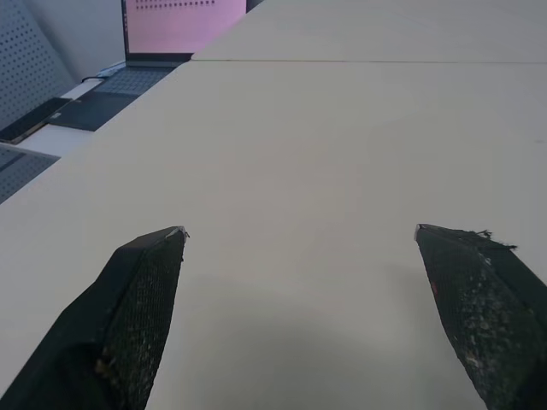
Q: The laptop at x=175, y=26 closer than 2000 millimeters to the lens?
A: yes
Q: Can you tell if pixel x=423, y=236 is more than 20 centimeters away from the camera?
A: no
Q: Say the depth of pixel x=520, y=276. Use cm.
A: 6.4 centimeters
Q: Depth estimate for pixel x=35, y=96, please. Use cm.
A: 102.4 centimeters
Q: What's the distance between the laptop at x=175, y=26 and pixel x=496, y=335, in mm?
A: 853 millimeters
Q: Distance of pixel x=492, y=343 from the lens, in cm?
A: 6.7 centimeters
